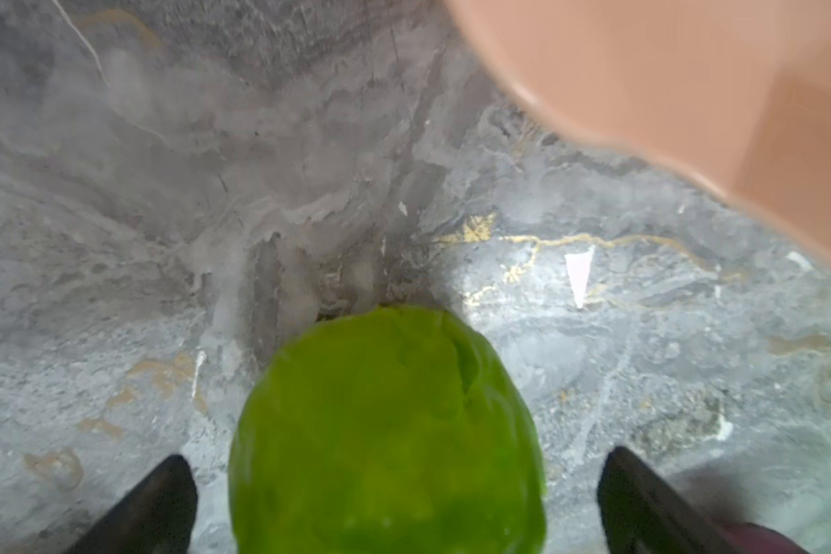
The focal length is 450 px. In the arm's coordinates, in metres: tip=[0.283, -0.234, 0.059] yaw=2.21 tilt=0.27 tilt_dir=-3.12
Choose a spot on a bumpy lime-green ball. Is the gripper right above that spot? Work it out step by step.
Bumpy lime-green ball: pixel (388, 459)
Going straight down, the gripper lands at: (392, 480)
Error right in the picture: about -0.002 m
Error up in the picture: about 0.012 m
Picture right, in the arm's axes = (cos(yaw), sin(yaw)) = (cos(2.21), sin(2.21)) = (-0.597, 0.803)
Picture up, in the arm's axes = (-sin(yaw), cos(yaw)) = (-0.803, -0.597)
Move = error right * picture right + error up * picture up = -0.002 * (-0.597, 0.803) + 0.012 * (-0.803, -0.597) = (-0.008, -0.009) m
Goal = tip + move = (0.283, -0.234) + (-0.008, -0.009) = (0.275, -0.243) m
Distance to move = sqrt((-0.008)^2 + (-0.009)^2) = 0.012 m
Lined up (within 0.02 m)? 0.012 < 0.02, so yes
